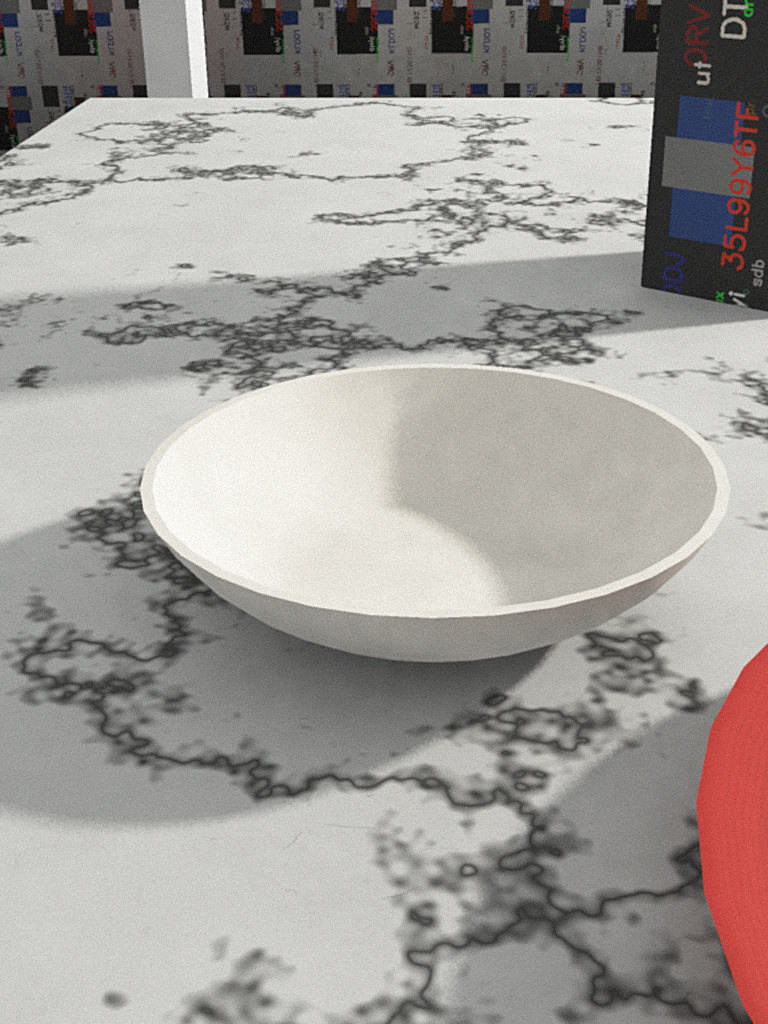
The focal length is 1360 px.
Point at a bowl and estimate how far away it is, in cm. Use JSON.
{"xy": [435, 507], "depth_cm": 38.7}
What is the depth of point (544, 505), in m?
0.380
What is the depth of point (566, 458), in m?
0.385
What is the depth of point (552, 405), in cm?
39.3
